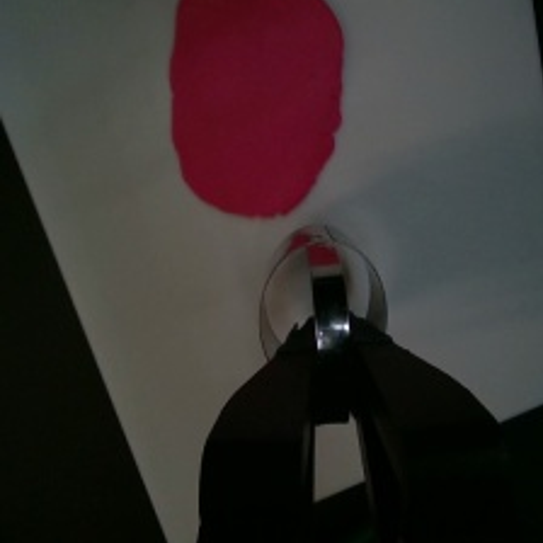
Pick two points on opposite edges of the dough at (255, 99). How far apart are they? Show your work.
Actual size ~ 8.1 cm
Opposite edges: (173, 99), (340, 99)
Size in the image = 340 - 173 = 167 px
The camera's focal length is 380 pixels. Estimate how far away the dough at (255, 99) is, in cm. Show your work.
Distance = focal length * actual size / size in the image = 380 * 8.1 / 167 = 18.4 cm
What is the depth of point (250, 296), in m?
0.20
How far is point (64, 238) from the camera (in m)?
0.19
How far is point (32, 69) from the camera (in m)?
0.17
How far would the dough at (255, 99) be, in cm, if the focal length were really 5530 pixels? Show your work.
Distance = focal length * actual size / size in the image = 5530 * 8.1 / 167 = 268.2 cm
